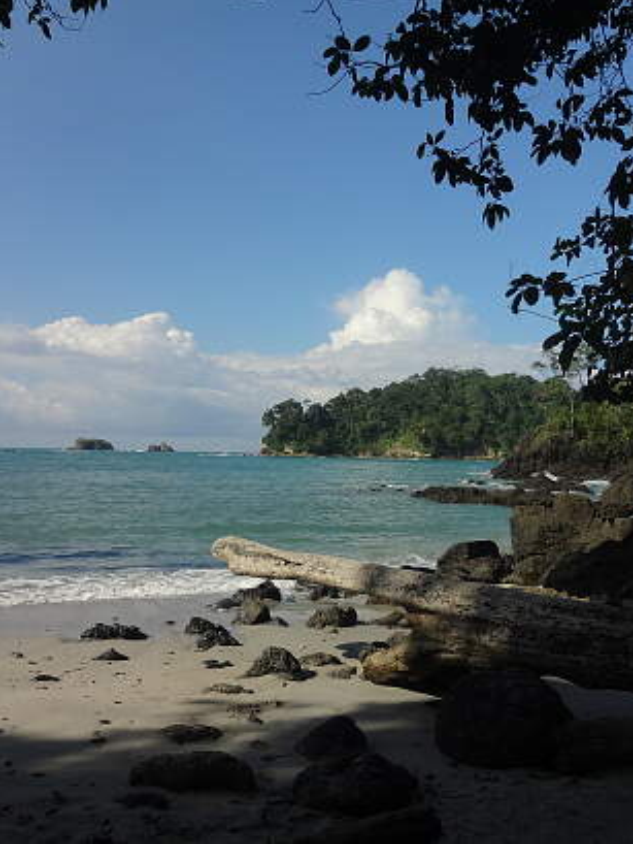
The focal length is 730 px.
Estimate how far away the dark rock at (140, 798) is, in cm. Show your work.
Edges: (117, 798), (170, 801)
Real span ≈ 29.1 cm
Span in pixels = √((170 - 117)² + (801 - 798)²) = 53 px
Distance = focal length · real span / span in pixels = 730 · 29.1 / 53 = 400.8 cm
